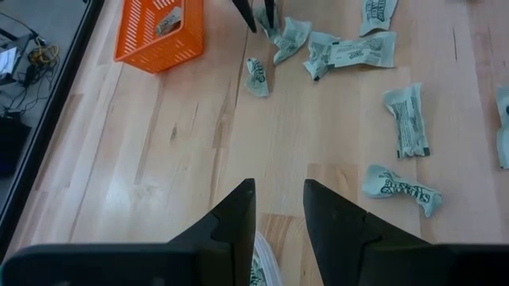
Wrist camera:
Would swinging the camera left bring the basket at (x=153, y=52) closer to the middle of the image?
Yes
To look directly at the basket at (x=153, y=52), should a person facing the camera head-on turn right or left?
Right
